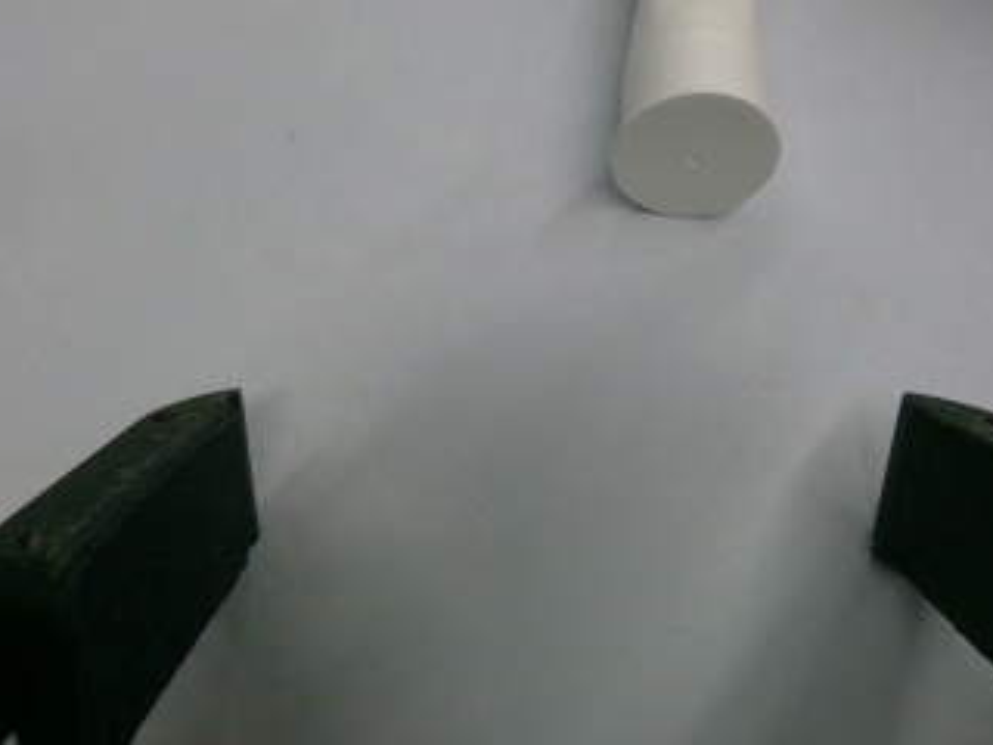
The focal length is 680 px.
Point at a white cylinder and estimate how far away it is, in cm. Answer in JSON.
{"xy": [696, 150], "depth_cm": 11.0}
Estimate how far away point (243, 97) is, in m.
0.140
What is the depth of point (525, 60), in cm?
14.4
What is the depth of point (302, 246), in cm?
12.3
